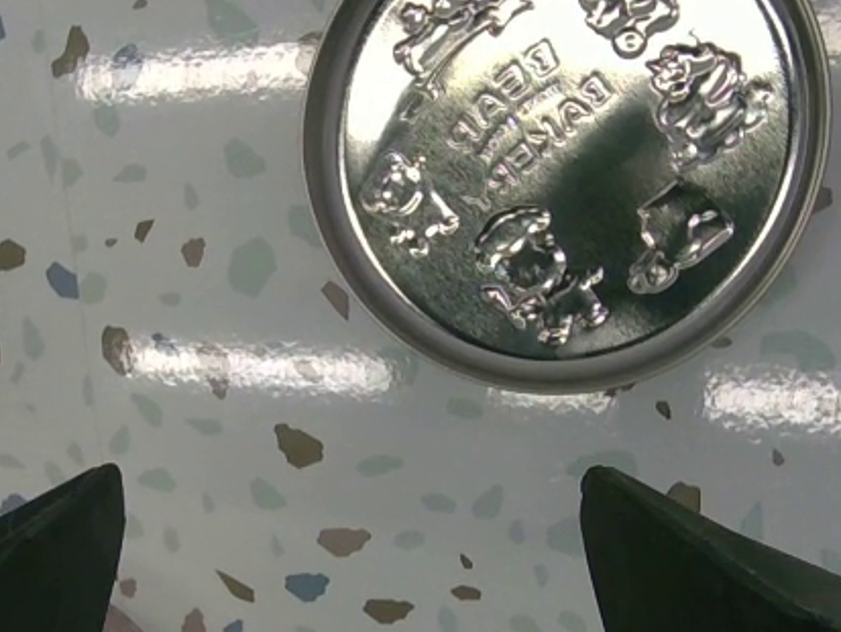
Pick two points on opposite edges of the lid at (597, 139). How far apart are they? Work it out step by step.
Real size: about 14.0 cm
Edges: (306, 139), (825, 139)
Size in pixels = 825 - 306 = 519 px
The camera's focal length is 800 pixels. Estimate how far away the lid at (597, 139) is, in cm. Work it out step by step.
Distance = focal length * real size / size in pixels = 800 * 14.0 / 519 = 21.6 cm
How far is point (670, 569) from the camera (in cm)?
10.6
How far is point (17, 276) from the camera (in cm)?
30.3
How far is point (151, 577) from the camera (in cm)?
32.7
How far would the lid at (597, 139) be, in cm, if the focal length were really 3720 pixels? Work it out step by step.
Distance = focal length * real size / size in pixels = 3720 * 14.0 / 519 = 100.3 cm
